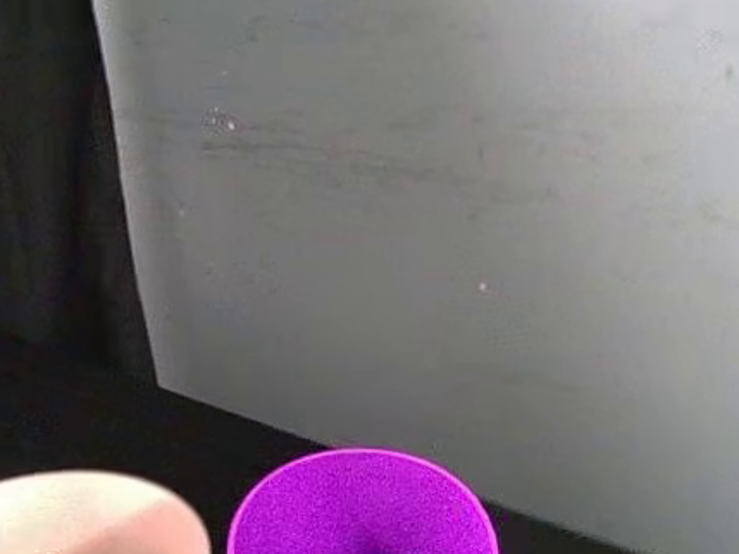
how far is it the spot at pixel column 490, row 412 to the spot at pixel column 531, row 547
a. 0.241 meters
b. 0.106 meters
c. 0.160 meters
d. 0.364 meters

d

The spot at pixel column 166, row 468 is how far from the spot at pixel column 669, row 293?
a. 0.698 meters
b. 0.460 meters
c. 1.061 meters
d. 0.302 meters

b

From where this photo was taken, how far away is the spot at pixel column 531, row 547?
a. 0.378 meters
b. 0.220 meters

a

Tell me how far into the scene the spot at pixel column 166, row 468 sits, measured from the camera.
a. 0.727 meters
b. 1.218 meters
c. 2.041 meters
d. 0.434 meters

d

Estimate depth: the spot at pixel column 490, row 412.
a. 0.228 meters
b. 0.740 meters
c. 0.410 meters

b

